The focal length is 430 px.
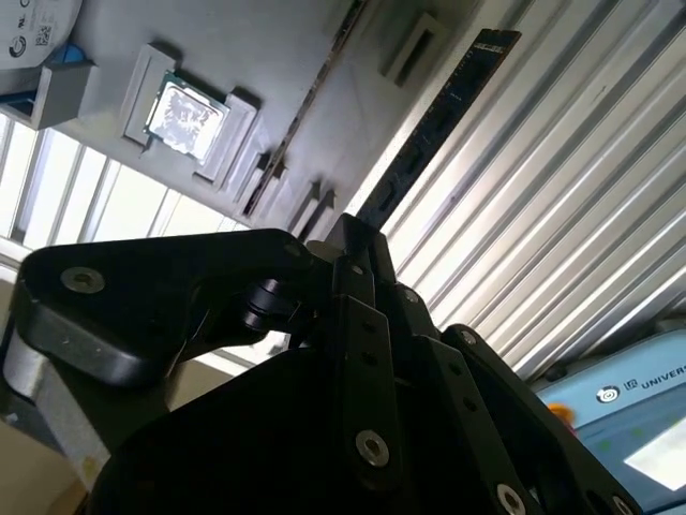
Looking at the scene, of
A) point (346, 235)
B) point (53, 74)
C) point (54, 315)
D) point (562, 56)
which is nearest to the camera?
point (54, 315)

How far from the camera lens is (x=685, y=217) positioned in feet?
0.945

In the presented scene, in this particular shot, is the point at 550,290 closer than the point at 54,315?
No

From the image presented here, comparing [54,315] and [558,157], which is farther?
[558,157]

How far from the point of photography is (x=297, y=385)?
7.9 centimetres

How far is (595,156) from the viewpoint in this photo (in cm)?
26.6

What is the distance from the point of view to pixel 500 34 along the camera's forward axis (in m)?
0.132

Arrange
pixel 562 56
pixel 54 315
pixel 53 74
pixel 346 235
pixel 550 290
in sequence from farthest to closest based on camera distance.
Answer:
pixel 550 290, pixel 562 56, pixel 53 74, pixel 346 235, pixel 54 315

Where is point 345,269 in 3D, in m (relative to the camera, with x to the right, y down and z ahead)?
(0.001, 0.003, 0.112)

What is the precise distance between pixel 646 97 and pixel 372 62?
16.6 cm

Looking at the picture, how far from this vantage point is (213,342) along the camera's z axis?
0.100 m

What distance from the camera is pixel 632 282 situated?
0.314 m

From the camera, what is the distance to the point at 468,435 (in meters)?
0.071

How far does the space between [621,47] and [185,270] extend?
10.62 inches

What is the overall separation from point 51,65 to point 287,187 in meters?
0.131

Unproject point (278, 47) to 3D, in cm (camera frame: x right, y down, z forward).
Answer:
(-3.4, -11.2, 22.5)

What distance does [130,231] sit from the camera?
28.5cm

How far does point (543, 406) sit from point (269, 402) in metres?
0.065

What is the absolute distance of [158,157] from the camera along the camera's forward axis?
25.0 centimetres

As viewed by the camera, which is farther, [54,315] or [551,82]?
[551,82]

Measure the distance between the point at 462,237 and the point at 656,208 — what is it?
5.19 inches

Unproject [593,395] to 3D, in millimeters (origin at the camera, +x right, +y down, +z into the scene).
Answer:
(193, 106, 322)

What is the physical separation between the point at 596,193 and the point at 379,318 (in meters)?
0.247
